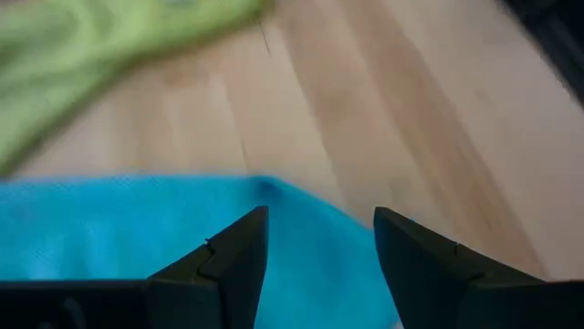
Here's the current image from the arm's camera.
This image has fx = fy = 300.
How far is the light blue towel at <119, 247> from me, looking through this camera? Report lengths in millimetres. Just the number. 165
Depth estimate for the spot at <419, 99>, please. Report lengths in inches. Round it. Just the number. 7
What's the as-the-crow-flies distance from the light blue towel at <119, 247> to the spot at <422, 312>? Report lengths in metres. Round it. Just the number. 0.16
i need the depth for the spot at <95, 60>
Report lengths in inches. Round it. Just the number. 9
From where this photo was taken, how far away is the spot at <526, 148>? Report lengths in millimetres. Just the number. 159
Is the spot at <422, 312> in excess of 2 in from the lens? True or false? True
